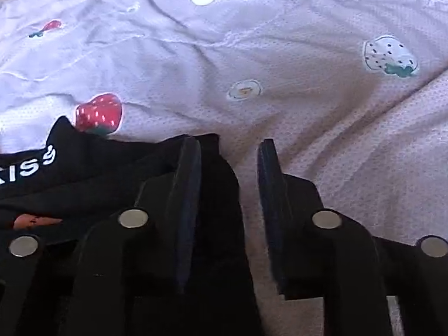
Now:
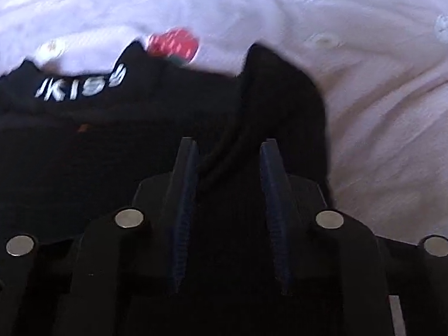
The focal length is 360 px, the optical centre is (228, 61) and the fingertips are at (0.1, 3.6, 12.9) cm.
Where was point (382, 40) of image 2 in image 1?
[305, 81]
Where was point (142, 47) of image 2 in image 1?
[69, 121]
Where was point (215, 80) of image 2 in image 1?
[139, 150]
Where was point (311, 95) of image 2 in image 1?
[224, 169]
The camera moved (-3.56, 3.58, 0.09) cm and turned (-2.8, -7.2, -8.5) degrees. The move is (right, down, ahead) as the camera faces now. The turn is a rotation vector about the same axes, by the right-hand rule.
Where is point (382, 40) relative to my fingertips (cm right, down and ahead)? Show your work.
Same point in image 1: (305, 81)
Lens distortion: large, but it mostly cancels out here
Without the rotation = (305, 81) rotated by (2.8, 7.2, 8.5) degrees = (351, 79)
Disparity in y = 79 - 40 = 39 px
Pixels from centre = 79 - 61 = 18 px
Depth = (focal length * move down - pixels from centre * move ahead) / disparity = (360 * 3.58 - 18 * 0.09) / 39 = (1288.8 - 1.62) / 39 = 1287.18 / 39 = 33.0 cm
Right of the camera ~ 15.1 cm
Down from the camera ~ -2.0 cm
From the fingertips = (right, down, depth) - fingertips = (15.1, -2.0, 33.0) - (0.1, 3.6, 12.9) = (15.0, -5.6, 20.1) cm
Between the fingers? no
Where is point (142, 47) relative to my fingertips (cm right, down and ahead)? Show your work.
Same point in image 1: (69, 121)
Lens distortion: too large to triangulate
Estimated depth ~ 33.0 cm
Right of the camera ~ -8.1 cm
Down from the camera ~ -1.3 cm
From the fingertips = (right, down, depth) - fingertips = (-8.1, -1.3, 33.0) - (0.1, 3.6, 12.9) = (-8.2, -4.9, 20.1) cm
Between the fingers? no
